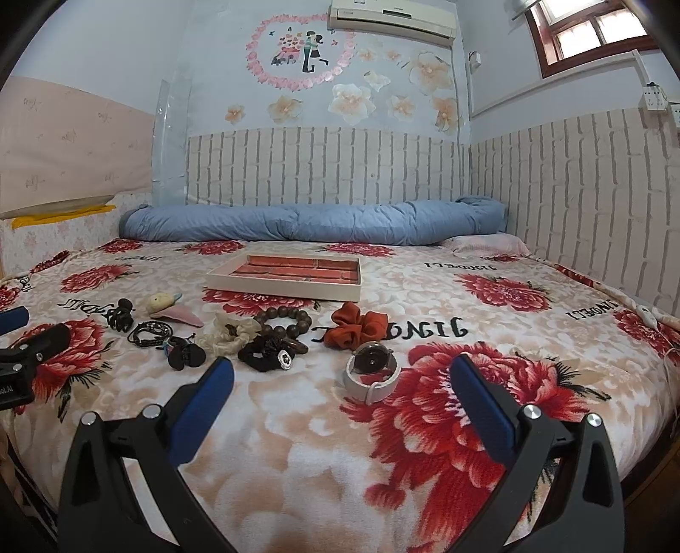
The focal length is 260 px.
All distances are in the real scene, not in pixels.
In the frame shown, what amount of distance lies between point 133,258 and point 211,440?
87.5 cm

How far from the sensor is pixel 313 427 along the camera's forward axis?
0.194 meters

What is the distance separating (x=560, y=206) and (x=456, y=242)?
49.9cm

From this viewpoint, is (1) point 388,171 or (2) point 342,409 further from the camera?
(1) point 388,171

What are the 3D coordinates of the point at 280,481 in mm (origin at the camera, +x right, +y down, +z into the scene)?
(-43, 143, 142)

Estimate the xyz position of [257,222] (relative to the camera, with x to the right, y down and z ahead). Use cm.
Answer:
(-36.3, -24.6, 108.8)

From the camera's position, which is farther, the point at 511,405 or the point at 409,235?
the point at 409,235

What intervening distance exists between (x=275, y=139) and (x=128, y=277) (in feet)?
3.880

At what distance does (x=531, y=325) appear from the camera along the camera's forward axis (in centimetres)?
38.2

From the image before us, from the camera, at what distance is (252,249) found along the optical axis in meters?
0.923

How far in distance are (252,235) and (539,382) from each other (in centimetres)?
111.1

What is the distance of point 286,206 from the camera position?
3.936 feet

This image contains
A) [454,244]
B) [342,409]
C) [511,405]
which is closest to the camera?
[511,405]

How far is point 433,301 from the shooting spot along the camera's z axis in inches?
19.78

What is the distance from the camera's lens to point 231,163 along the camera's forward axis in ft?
4.550

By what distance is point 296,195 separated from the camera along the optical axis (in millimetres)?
1476

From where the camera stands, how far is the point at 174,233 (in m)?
1.051
